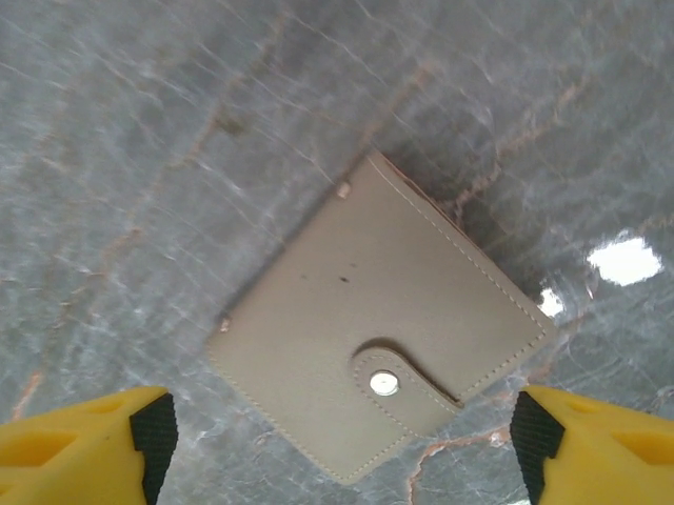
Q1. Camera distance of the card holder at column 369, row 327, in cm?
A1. 14.1 cm

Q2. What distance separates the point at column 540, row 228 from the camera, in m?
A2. 0.134 m

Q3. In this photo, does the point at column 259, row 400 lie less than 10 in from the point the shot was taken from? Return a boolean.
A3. true

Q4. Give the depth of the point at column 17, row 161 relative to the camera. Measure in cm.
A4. 18.1 cm

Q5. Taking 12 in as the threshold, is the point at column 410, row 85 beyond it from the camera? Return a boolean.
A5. false

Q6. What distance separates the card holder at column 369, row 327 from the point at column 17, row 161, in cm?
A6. 17.2 cm

